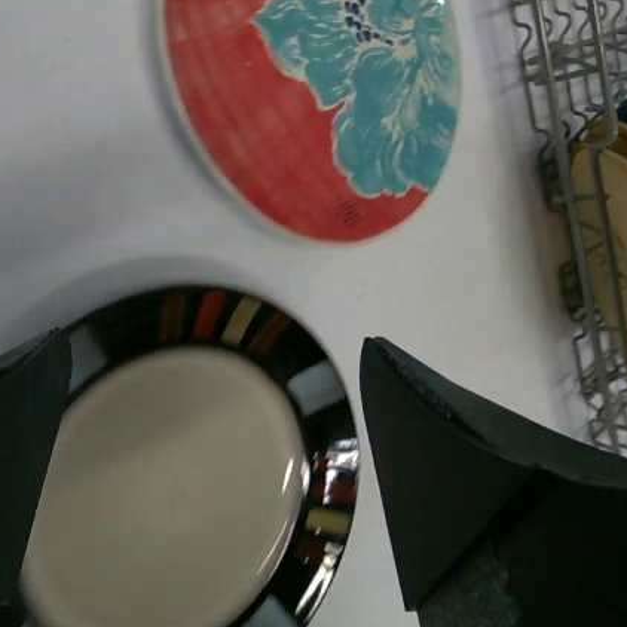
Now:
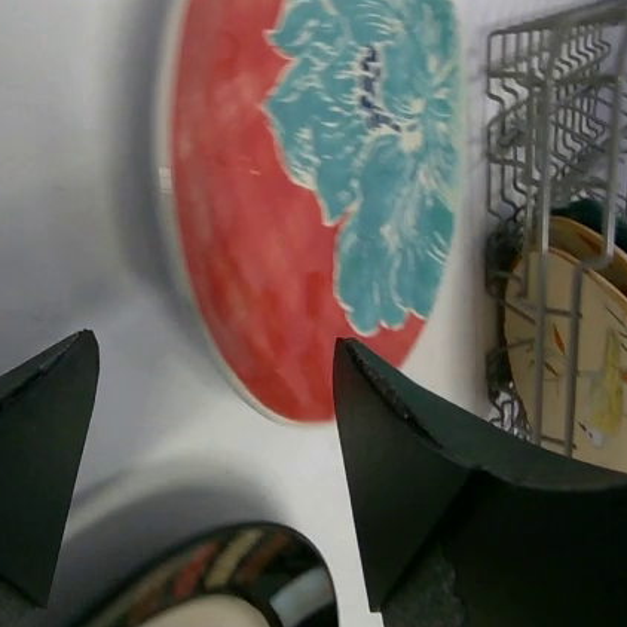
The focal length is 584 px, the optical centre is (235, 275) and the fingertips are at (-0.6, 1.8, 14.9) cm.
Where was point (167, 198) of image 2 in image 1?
[170, 74]
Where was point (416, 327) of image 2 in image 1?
[420, 196]
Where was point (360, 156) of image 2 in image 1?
[351, 61]
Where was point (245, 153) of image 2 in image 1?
[238, 51]
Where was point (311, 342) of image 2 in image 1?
[309, 187]
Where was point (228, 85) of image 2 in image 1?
[217, 6]
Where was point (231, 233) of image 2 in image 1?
[228, 103]
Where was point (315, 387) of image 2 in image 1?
[314, 216]
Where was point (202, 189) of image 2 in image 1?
[200, 70]
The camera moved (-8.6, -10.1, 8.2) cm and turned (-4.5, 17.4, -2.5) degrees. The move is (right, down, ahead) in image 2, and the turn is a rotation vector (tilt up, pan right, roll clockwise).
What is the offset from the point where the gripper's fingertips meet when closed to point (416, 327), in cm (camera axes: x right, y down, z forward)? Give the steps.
In image 1: (420, 196)
Lens distortion: small
With the camera's turn undone = (420, 196) rotated by (4.5, -17.4, 2.5) degrees = (242, 157)
Disparity in x = 242 - 416 = -174 px
Pixels from centre = 242 - 235 = 7 px
Depth = (focal length * move right - pixels from centre * move ahead) / disparity = (584 * (-8.6) - 7 * 8.2) / (-174) = (-5022.4 - 57.4) / (-174) = -5079.8 / (-174) = 29.2 cm
Right of the camera = (x - centre x) * depth / focal length = (416 - 235) * 29.2 / 584 = 9.0 cm
Down from the camera = (y - centre y) * depth / focal length = (327 - 275) * 29.2 / 584 = 2.6 cm
From the fingertips = (right, down, depth) - fingertips = (9.0, 2.6, 29.2) - (-0.6, 1.8, 14.9) = (9.6, 0.8, 14.3) cm
Between the fingers? no
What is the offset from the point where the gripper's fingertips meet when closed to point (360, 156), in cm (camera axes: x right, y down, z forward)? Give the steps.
In image 1: (351, 61)
Lens distortion: small
With the camera's turn undone = (351, 61) rotated by (4.5, -17.4, 2.5) degrees = (183, 13)
Disparity in x = 183 - 360 = -177 px
Pixels from centre = 183 - 235 = -52 px
Depth = (focal length * move right - pixels from centre * move ahead) / disparity = (584 * (-8.6) - (-52) * 8.2) / (-177) = (-5022.4 - (-426.4)) / (-177) = -4596 / (-177) = 26.0 cm
Right of the camera = (x - centre x) * depth / focal length = (360 - 235) * 26.0 / 584 = 5.6 cm
Down from the camera = (y - centre y) * depth / focal length = (156 - 275) * 26.0 / 584 = -5.3 cm
From the fingertips = (right, down, depth) - fingertips = (5.6, -5.3, 26.0) - (-0.6, 1.8, 14.9) = (6.2, -7.1, 11.1) cm
Between the fingers? no
